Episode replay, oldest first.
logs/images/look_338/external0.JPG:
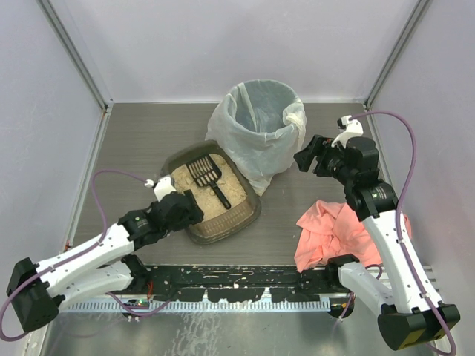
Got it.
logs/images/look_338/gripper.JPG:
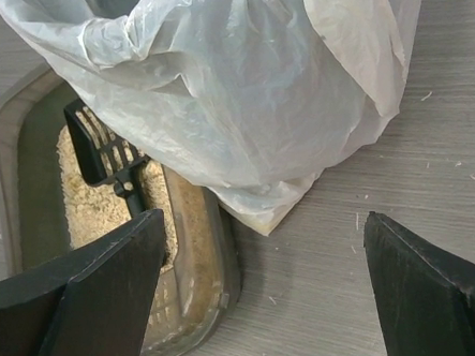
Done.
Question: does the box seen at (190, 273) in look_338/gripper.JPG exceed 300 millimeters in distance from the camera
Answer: Yes.

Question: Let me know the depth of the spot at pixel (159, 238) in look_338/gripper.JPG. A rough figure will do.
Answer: 151 millimeters.

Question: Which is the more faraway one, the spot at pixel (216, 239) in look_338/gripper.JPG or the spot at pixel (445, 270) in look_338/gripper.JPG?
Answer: The spot at pixel (216, 239) in look_338/gripper.JPG.

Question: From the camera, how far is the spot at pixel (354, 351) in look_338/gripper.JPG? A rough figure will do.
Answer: 369 millimeters.

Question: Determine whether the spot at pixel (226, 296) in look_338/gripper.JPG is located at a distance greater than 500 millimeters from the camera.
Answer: No.

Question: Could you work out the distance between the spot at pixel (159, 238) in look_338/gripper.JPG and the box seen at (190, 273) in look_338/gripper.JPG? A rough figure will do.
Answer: 222 millimeters.

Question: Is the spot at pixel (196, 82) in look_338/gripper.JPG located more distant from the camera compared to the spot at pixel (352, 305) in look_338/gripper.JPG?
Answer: No.

